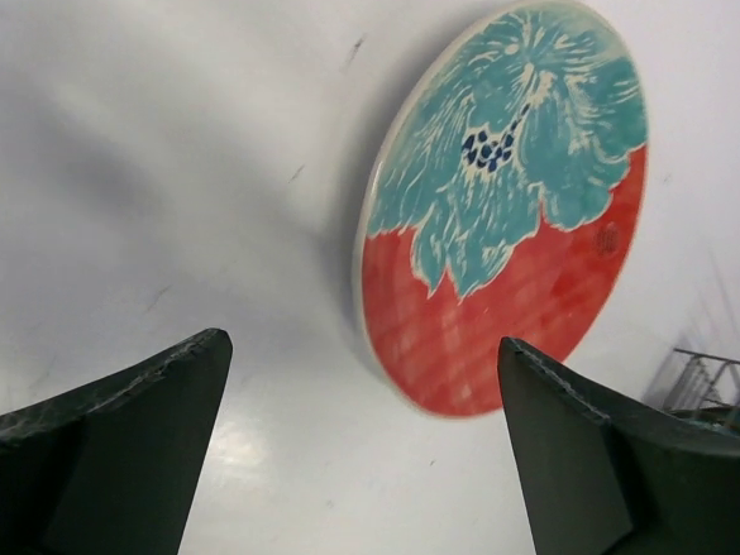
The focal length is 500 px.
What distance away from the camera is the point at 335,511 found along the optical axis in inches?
10.96

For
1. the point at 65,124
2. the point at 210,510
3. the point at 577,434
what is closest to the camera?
the point at 577,434

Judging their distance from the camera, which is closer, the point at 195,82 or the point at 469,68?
the point at 195,82

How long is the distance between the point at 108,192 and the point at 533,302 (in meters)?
0.23

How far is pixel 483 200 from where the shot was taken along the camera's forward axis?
0.25 m

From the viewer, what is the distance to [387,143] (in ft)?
0.63

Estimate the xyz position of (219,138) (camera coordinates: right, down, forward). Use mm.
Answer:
(-53, -49, 177)

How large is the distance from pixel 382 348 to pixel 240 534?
0.388 ft

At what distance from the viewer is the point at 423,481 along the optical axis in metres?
0.32

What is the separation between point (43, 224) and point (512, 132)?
0.20 m

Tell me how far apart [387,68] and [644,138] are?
169 millimetres

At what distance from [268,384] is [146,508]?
12.3 cm

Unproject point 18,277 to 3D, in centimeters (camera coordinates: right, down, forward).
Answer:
(-10.9, 0.0, 15.5)

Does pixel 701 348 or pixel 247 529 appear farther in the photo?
pixel 701 348

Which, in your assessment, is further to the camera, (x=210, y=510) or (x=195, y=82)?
(x=210, y=510)

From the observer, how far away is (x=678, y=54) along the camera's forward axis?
334 millimetres

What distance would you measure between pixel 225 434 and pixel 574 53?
241 mm

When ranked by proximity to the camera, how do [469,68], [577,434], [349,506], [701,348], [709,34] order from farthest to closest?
[701,348] > [709,34] > [349,506] > [469,68] > [577,434]

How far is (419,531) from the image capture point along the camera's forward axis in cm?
33.6

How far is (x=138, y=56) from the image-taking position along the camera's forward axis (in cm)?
15.5

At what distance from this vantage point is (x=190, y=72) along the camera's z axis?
0.542 feet

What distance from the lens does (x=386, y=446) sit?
0.28 meters

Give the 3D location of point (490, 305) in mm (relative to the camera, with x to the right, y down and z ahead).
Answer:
(68, 16, 277)
